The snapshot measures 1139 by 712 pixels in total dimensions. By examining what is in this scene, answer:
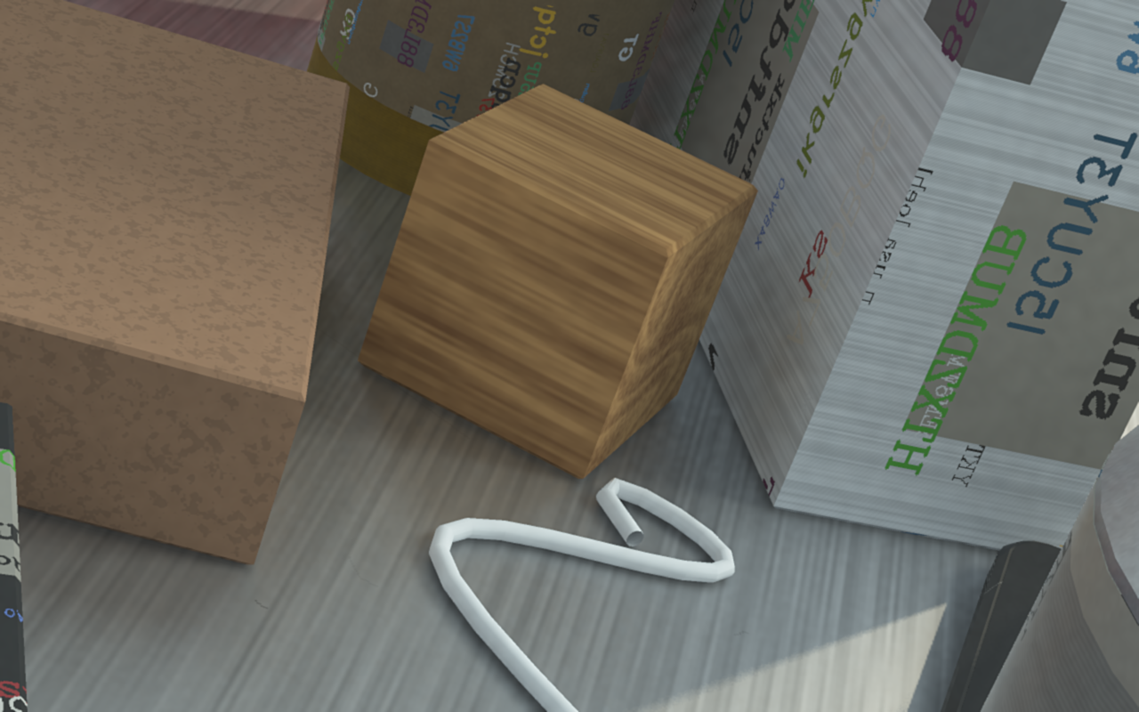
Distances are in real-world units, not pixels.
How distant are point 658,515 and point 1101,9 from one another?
0.343ft

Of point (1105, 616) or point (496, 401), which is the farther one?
point (496, 401)

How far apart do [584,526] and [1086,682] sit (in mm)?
225

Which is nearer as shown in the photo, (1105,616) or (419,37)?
(1105,616)

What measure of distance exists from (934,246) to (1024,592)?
5.8 centimetres

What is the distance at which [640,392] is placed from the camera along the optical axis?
0.39m

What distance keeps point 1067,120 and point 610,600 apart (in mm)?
103

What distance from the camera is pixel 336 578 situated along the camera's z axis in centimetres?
33.3

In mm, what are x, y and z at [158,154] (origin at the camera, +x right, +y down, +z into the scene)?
(-64, -31, 367)

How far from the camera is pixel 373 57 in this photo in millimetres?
451

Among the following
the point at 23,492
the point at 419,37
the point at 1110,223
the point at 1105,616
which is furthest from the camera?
the point at 419,37

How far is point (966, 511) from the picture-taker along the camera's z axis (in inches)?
15.75

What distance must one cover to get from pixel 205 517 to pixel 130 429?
17 millimetres

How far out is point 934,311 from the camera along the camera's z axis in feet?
1.24

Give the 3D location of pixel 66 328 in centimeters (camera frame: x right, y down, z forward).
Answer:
(-6.7, -0.4, 31.1)

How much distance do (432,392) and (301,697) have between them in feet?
0.29

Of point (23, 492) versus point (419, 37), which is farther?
point (419, 37)

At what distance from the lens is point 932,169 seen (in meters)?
0.36

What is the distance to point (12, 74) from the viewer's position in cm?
37.6

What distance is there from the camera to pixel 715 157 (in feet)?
1.48

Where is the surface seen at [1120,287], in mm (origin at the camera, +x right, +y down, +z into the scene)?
(90, -11, 382)

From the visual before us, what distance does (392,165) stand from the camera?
1.494ft

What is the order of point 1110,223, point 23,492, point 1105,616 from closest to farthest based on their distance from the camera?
point 1105,616
point 23,492
point 1110,223
